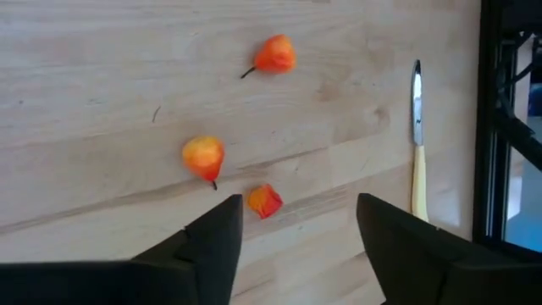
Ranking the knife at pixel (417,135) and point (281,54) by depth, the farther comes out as the knife at pixel (417,135).
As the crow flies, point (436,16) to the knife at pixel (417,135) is 15.2cm.
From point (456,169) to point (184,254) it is 47.0cm.
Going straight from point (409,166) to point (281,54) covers 24.3cm.
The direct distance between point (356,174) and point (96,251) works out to 25.6cm.
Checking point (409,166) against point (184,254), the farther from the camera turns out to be point (409,166).
